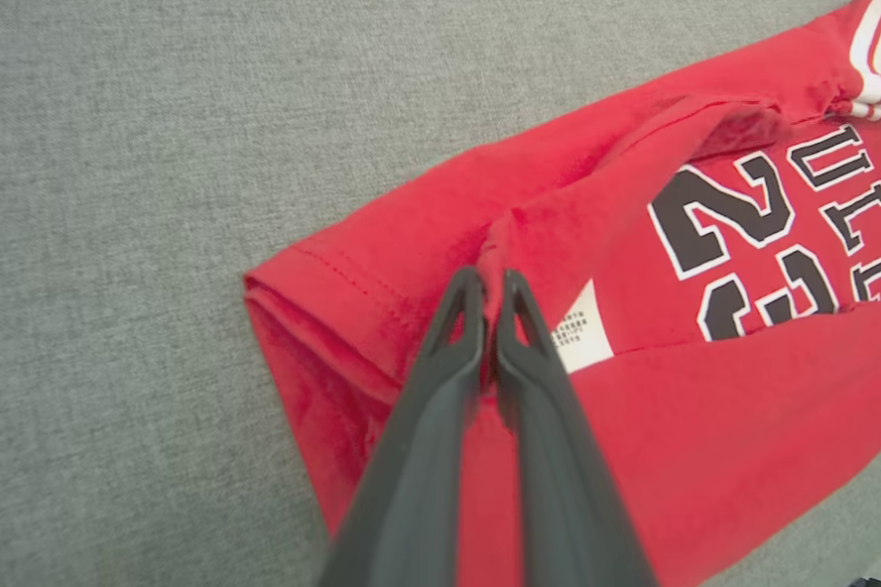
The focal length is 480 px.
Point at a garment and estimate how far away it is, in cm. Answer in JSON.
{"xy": [762, 193], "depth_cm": 21.2}
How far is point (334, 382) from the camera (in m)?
0.13
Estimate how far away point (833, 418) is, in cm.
19.3
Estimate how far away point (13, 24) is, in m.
0.14
